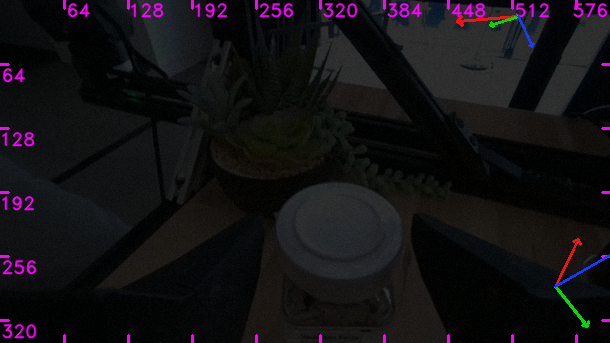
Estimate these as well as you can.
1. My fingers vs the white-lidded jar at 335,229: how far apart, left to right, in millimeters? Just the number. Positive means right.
-2
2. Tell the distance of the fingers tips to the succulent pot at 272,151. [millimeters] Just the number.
102
